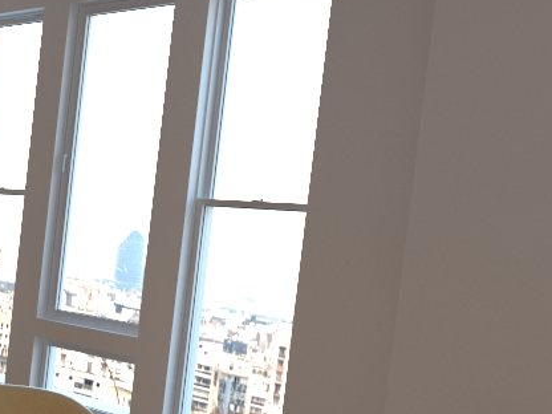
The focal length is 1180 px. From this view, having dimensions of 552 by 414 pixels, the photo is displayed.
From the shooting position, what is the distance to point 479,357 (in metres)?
4.16

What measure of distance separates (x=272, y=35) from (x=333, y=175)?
33.3 inches

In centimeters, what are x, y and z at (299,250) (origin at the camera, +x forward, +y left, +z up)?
(506, -10, -18)

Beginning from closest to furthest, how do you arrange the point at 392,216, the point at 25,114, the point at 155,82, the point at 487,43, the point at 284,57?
the point at 487,43, the point at 392,216, the point at 284,57, the point at 155,82, the point at 25,114

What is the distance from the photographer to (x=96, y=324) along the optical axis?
19.4 feet

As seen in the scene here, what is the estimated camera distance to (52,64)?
249 inches

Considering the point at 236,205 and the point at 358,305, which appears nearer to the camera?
the point at 358,305

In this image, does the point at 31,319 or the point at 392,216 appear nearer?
the point at 392,216

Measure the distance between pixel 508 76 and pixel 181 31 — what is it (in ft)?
6.25

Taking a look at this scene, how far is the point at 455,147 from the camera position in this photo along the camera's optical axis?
4.34m

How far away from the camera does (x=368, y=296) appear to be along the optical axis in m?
4.68

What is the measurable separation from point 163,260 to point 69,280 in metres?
0.84

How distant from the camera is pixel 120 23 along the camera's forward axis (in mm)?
6075

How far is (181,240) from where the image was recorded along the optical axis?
17.9 ft

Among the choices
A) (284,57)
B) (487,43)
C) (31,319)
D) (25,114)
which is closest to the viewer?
(487,43)

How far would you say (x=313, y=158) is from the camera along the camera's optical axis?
496 cm

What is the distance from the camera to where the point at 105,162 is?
6.03m

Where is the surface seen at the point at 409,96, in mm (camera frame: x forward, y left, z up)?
(4669, -502, 418)

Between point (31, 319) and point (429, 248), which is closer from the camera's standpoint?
point (429, 248)

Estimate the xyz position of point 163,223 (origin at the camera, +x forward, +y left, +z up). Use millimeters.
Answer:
(5552, 528, -77)

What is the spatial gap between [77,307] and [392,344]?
6.88ft

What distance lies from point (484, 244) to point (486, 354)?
15.0 inches

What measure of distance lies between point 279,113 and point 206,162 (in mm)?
457
